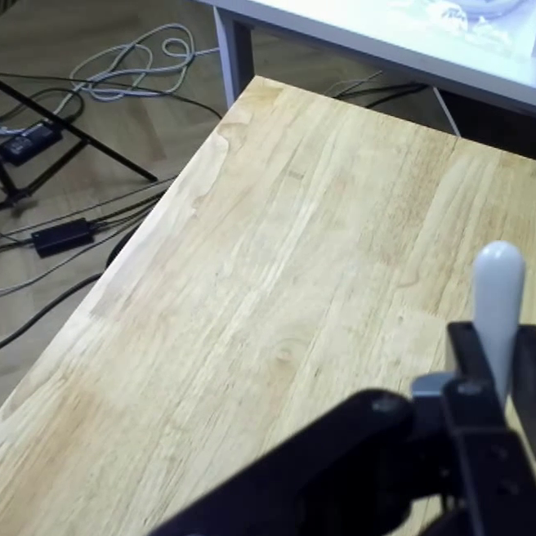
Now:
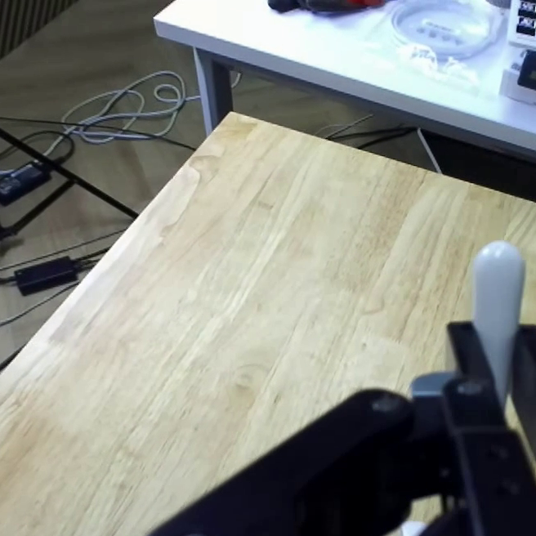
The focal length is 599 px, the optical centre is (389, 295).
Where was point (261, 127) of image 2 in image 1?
[288, 92]
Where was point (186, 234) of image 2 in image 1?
[219, 205]
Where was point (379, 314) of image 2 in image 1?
[414, 287]
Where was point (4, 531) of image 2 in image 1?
[62, 503]
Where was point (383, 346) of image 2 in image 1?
[419, 319]
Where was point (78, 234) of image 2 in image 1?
[92, 196]
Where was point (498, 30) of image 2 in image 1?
out of view
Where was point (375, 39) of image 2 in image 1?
out of view
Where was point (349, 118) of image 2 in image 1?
[363, 75]
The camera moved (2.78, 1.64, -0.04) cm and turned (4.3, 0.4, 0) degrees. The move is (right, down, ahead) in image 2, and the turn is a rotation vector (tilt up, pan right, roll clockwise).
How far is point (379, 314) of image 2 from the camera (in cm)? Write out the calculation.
In image 1: (414, 287)
Lens distortion: small
Corrected for the turn = (414, 287) rotated by (-4.3, -0.4, 0) degrees = (410, 332)
Disparity in x = 410 - 379 = 31 px
Pixels from centre = 410 - 389 = 21 px
Depth = (focal length * move right - pixels from centre * move ahead) / disparity = (599 * 2.78 - 21 * (-0.04)) / 31 = (1665.22 - (-0.84)) / 31 = 1666.06 / 31 = 53.7 cm
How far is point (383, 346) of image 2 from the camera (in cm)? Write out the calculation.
In image 1: (419, 319)
Lens distortion: small
Corrected for the turn = (419, 319) rotated by (-4.3, -0.4, 0) degrees = (415, 364)
Disparity in x = 415 - 383 = 32 px
Pixels from centre = 415 - 389 = 26 px
Depth = (focal length * move right - pixels from centre * move ahead) / disparity = (599 * 2.78 - 26 * (-0.04)) / 32 = (1665.22 - (-1.04)) / 32 = 1666.26 / 32 = 52.1 cm
